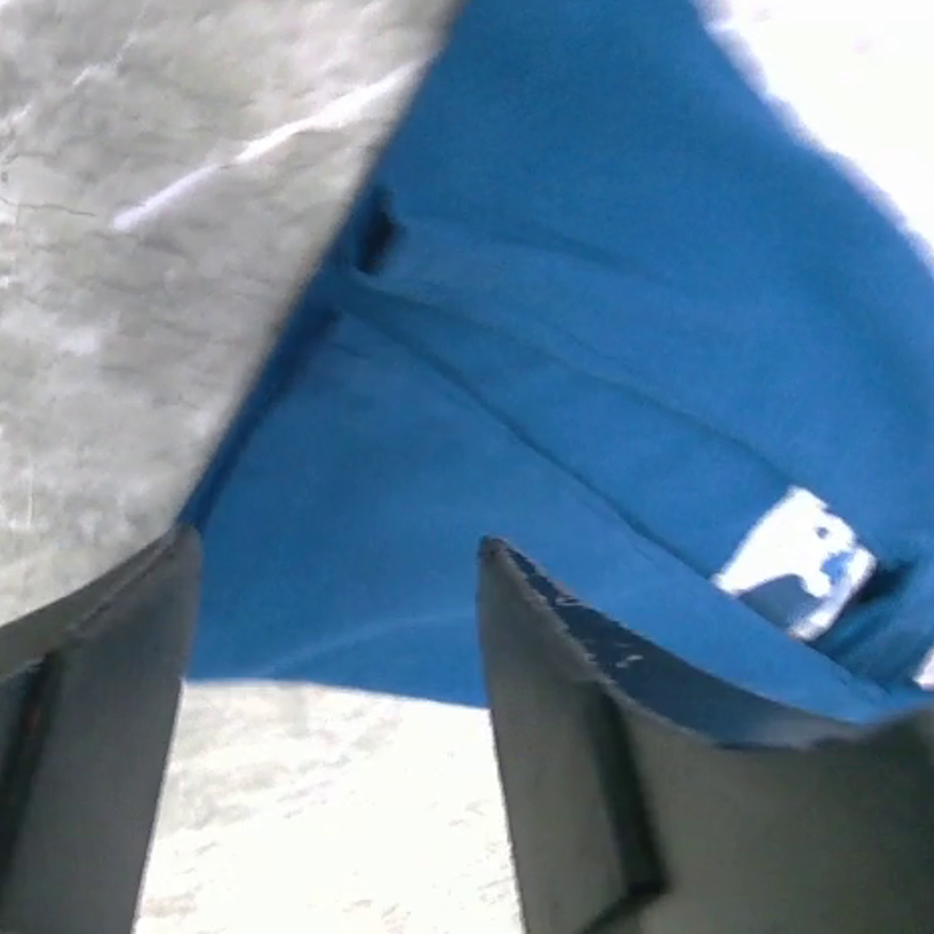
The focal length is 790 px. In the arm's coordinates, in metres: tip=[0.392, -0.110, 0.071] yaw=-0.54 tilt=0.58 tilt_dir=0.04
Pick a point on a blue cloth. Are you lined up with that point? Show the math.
Blue cloth: at (604, 313)
Going straight down, the gripper lands at: (228, 410)
Offset right in the image ≈ 0.110 m
Offset up in the image ≈ 0.009 m
Image right, in the arm's axes = (cos(yaw), sin(yaw)) = (cos(-0.54), sin(-0.54)) = (0.858, -0.514)
Image up, in the arm's axes = (-sin(yaw), cos(yaw)) = (0.514, 0.858)
Move = offset right × image right + offset up × image up = 0.110 × (0.858, -0.514) + 0.009 × (0.514, 0.858) = (0.099, -0.049) m
Goal = tip + move = (0.392, -0.110) + (0.099, -0.049) = (0.491, -0.159) m
Distance to move = √(0.099² + (-0.049)²) = 0.110 m
Lined up (within 0.02 m)? 0.110 ≥ 0.02, so no
